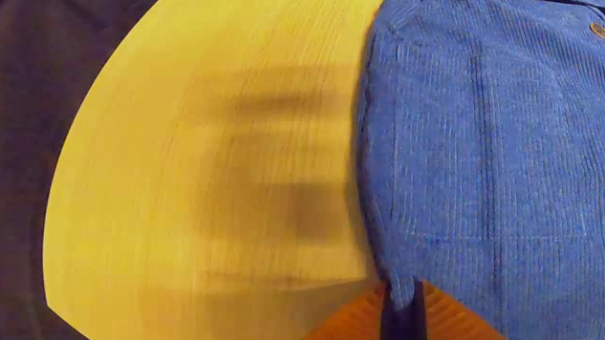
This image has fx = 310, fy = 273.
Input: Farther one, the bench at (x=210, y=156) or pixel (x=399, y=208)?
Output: My answer is the bench at (x=210, y=156).
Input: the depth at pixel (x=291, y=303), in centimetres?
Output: Roughly 15.1 centimetres.
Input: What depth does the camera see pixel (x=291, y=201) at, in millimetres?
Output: 170 millimetres, roughly.
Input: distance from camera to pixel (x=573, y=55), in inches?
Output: Depth: 5.5 inches.
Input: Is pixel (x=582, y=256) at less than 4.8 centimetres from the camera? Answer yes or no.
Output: No.
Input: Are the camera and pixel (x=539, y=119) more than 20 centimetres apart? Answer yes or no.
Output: No.
